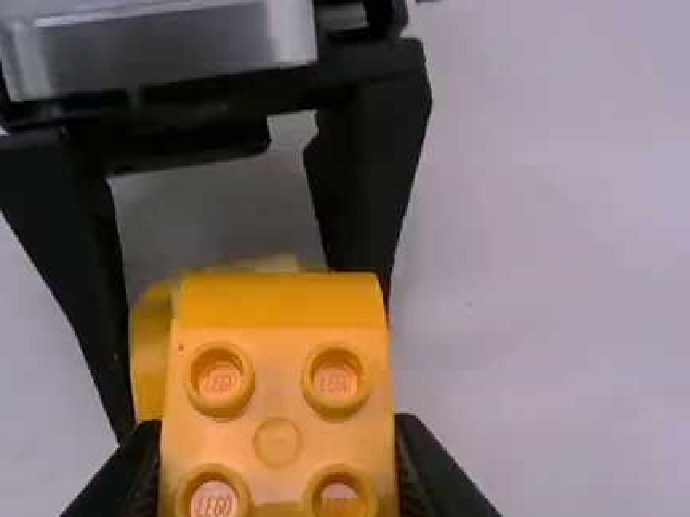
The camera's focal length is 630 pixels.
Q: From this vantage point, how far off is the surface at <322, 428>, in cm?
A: I'd estimate 8.6cm.
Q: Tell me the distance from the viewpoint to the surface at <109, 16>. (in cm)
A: About 8.0cm.
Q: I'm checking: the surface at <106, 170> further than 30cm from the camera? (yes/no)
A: No
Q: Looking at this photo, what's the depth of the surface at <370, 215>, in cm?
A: Its depth is about 14.8cm.
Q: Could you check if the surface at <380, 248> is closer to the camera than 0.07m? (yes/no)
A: No
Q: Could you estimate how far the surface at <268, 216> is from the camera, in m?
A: Approximately 0.210m.
